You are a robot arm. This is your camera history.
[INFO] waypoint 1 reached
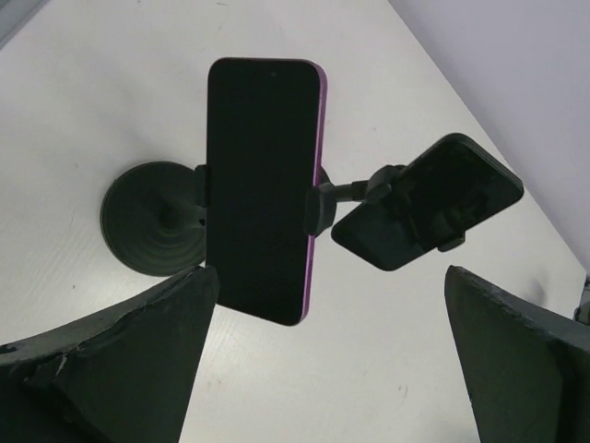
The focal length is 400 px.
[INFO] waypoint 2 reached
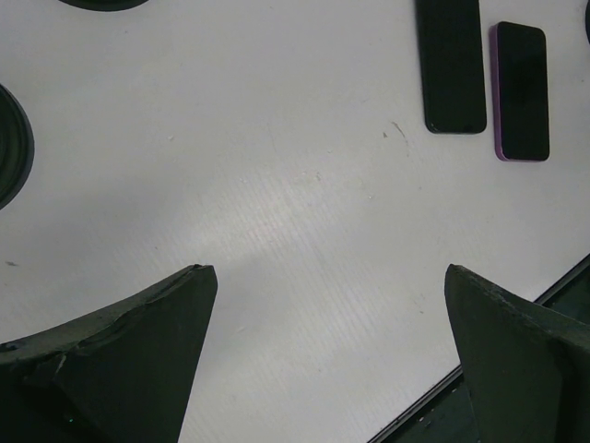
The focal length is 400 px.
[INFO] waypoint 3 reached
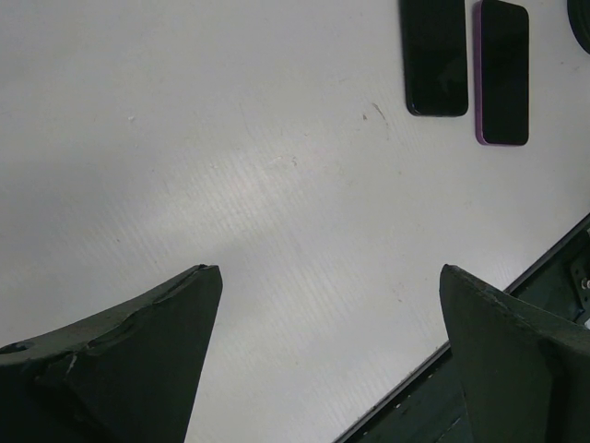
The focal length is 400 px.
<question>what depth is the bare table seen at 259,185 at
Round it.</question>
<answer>It's roughly 13 in from the lens.</answer>
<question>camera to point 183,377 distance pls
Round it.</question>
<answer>5 in.</answer>
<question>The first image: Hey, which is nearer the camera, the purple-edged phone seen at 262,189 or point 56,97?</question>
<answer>It looks like the purple-edged phone seen at 262,189 is nearer.</answer>
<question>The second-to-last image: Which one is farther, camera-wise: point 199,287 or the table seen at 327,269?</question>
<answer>The table seen at 327,269 is further away.</answer>
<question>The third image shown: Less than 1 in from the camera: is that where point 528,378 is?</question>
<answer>No</answer>
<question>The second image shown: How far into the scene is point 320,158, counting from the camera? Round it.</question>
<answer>14 in, roughly.</answer>
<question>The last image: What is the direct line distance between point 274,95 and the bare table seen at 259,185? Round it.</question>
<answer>Approximately 3 in.</answer>
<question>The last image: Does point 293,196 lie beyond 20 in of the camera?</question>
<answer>No</answer>
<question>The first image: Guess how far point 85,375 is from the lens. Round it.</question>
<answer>About 3 in from the camera.</answer>
